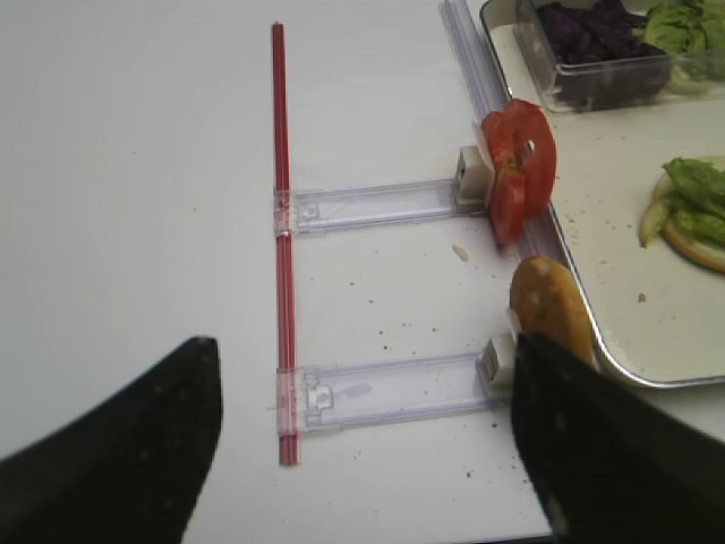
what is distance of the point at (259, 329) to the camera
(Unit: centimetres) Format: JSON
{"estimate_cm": 35.7}

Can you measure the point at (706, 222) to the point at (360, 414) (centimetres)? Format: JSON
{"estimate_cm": 24.8}

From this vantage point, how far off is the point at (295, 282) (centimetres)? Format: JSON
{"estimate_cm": 37.5}

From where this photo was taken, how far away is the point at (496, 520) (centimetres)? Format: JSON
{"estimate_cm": 29.3}

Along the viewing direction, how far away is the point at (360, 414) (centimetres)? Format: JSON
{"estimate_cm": 32.5}

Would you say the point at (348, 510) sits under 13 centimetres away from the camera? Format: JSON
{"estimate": false}

